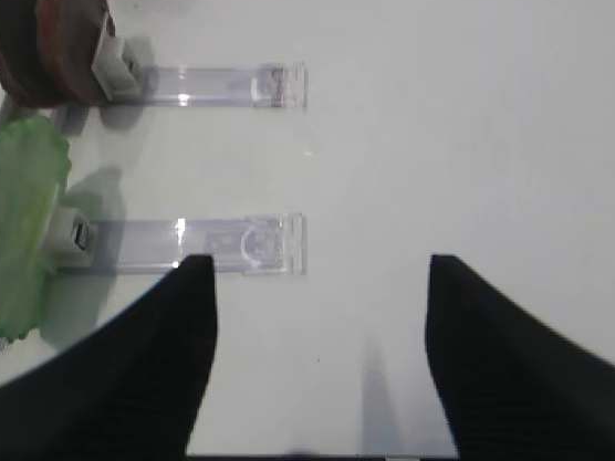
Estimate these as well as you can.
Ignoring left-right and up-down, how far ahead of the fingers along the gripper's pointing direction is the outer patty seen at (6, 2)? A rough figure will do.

9 inches

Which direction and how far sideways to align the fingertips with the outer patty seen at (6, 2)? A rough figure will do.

7 inches to the left

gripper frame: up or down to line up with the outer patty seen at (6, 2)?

up

